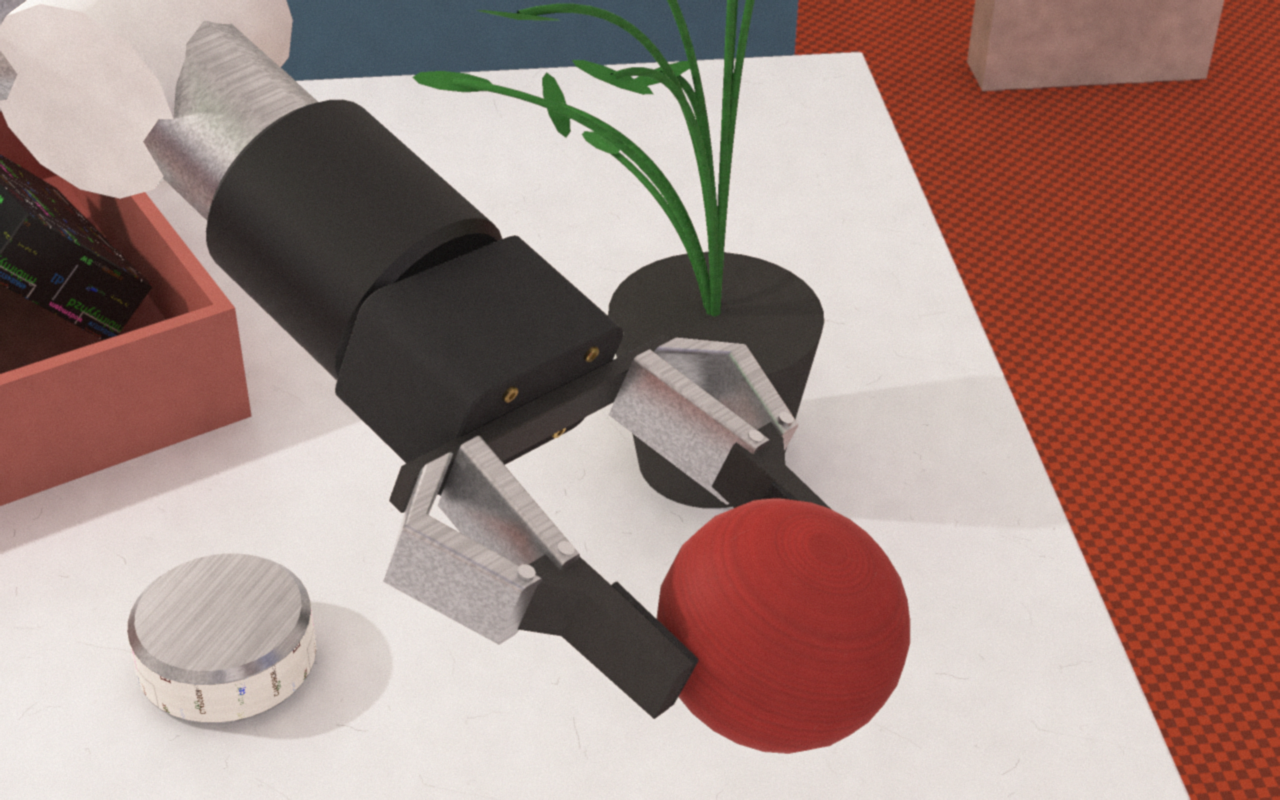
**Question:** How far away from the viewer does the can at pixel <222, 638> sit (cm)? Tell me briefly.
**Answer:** 87.6 cm or so.

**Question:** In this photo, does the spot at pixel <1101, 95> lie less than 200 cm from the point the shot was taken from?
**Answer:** no

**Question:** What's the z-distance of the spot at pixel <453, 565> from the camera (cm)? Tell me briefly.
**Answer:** Close to 47.9 cm.

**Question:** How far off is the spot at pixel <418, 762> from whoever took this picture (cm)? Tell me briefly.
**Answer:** I'd estimate 86.6 cm.

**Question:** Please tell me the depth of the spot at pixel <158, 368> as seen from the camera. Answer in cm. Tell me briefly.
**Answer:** Close to 100.2 cm.

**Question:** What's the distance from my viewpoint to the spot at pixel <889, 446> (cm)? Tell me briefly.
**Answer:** The depth is 104.2 cm.

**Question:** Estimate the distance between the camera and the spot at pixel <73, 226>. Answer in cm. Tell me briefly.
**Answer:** Somewhere near 107.2 cm.

